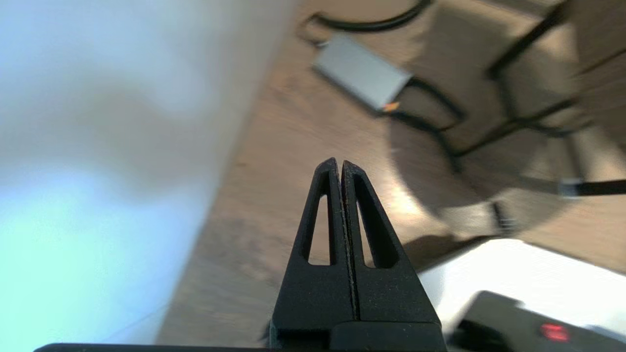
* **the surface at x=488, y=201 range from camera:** 0.81 metres
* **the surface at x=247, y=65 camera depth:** 0.75 metres
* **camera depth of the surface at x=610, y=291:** 0.50 metres
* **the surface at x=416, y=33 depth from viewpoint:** 0.89 metres
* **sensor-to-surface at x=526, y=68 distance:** 0.85 metres
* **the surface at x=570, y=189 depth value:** 0.79 metres
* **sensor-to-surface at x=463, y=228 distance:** 0.81 metres
